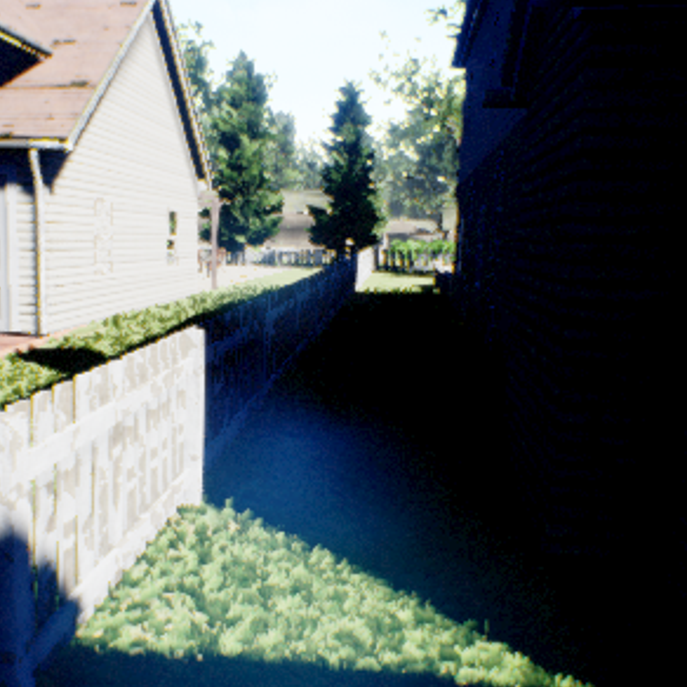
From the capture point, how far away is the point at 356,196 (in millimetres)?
50906

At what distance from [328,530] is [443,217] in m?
77.3

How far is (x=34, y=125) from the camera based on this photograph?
12.9 m

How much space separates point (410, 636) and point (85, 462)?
1.81 metres

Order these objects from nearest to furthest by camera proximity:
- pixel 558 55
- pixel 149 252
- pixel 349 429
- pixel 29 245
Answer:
pixel 558 55
pixel 349 429
pixel 29 245
pixel 149 252

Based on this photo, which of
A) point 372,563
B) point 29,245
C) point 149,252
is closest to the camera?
point 372,563

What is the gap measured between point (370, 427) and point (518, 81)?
11.0 ft

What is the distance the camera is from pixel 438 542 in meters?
4.90

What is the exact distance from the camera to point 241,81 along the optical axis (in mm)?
48605

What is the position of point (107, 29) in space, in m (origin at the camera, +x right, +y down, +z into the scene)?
(-5.01, -6.56, 15.44)

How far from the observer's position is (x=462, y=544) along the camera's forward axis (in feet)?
16.1

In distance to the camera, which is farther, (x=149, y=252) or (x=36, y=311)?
(x=149, y=252)

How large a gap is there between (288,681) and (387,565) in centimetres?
131

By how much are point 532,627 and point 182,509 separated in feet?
8.25

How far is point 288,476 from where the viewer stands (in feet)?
20.3

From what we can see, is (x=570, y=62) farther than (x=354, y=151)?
No

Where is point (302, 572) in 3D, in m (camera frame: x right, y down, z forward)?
(-0.27, 1.36, 4.43)

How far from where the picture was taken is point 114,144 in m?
16.1

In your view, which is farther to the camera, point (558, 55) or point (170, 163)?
point (170, 163)

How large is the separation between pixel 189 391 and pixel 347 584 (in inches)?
70.5

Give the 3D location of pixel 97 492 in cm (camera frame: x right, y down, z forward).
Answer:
(-126, 76, 368)

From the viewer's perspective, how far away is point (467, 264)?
17717mm

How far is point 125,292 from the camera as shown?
56.3 feet
